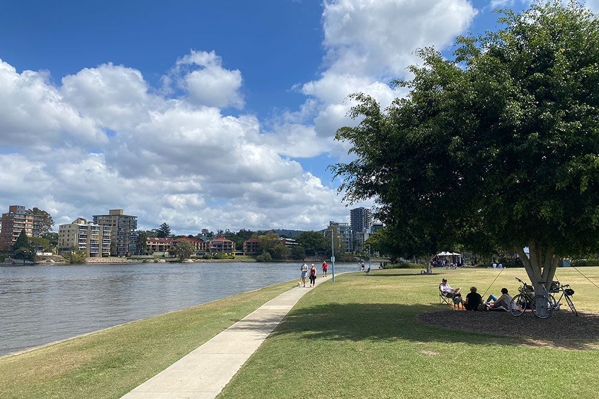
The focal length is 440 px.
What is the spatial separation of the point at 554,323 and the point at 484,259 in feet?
12.1

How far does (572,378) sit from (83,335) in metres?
14.6

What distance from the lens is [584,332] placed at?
10203 mm

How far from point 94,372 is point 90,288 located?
3915cm

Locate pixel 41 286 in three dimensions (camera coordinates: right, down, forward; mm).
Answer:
(-27875, 9389, 48000)

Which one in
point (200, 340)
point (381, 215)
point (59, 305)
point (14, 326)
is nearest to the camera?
point (200, 340)

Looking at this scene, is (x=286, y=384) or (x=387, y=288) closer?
(x=286, y=384)

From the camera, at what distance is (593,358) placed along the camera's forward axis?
7684mm

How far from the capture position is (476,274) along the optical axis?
127ft

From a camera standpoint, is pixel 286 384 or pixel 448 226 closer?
pixel 286 384

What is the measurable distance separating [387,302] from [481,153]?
8.51 meters

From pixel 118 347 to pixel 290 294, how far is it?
13.1m

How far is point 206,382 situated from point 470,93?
8703 mm

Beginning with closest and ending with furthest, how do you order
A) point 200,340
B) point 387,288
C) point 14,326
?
point 200,340 < point 14,326 < point 387,288

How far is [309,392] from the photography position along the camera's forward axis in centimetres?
616

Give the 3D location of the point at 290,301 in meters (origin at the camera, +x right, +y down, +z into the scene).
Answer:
(-0.38, 4.48, 19.44)

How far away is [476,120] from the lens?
36.1 ft

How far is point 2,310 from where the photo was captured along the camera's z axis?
2688 cm

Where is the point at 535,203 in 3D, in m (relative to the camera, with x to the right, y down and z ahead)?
(5.35, 0.08, 10.06)

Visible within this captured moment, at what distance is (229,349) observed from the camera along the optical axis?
961 cm

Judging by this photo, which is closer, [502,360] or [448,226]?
[502,360]

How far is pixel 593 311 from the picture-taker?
1364 centimetres

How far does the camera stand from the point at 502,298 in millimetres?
13586
